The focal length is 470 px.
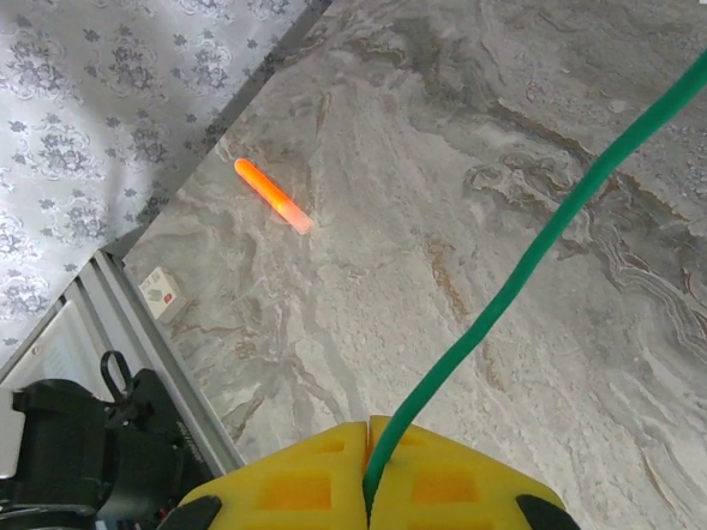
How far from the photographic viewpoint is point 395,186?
0.382 m

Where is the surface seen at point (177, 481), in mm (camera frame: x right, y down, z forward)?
(-135, 166, 357)

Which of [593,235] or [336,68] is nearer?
[593,235]

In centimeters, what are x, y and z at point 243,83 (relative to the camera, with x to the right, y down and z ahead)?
(-13.8, -22.7, 58.7)

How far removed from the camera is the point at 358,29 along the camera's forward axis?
491mm

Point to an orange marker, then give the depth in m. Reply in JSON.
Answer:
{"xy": [270, 196], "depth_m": 0.436}

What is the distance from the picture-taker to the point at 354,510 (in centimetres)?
6.0

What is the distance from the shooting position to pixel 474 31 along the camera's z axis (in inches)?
15.98

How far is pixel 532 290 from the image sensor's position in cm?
29.3

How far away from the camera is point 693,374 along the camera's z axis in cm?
23.4

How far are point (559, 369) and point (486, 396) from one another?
0.045 metres

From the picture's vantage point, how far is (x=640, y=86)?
309mm

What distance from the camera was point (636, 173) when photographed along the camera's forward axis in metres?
0.288

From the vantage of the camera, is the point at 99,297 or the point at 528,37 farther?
the point at 99,297

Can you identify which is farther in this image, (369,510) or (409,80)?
(409,80)

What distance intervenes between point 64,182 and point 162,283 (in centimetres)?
18.2

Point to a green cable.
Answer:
(552, 220)

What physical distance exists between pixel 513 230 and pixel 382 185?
0.120 meters

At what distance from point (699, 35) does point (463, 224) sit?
19.5 cm
